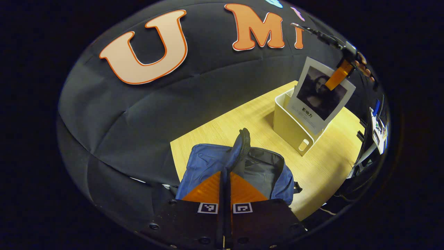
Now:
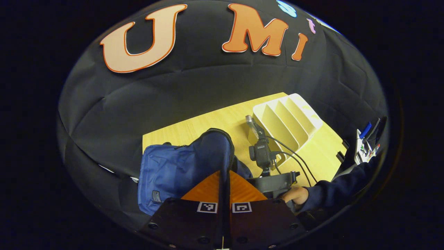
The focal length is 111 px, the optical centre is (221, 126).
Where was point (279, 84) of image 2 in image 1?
[290, 73]
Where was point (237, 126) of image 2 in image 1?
[260, 119]
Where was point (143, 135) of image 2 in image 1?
[171, 142]
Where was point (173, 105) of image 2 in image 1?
[197, 108]
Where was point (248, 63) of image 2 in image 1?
[259, 58]
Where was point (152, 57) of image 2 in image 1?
[169, 65]
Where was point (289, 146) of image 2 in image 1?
[313, 131]
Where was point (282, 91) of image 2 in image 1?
[294, 80]
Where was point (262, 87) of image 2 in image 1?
[276, 78]
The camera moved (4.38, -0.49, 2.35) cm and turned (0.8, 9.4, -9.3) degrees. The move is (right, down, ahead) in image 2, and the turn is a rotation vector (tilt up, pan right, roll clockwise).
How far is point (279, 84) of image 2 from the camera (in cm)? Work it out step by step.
Match in image 1: (290, 73)
Lens distortion: too large to triangulate
Depth by eye ≈ 72.7 cm
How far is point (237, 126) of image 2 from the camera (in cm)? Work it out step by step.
Match in image 1: (260, 119)
Lens distortion: small
With the camera's turn undone = (260, 119) rotated by (-0.8, -9.4, 9.3) degrees = (241, 125)
Disparity in x = 241 - 237 = 4 px, too small to triangulate
Depth by eye ≈ 61.4 cm
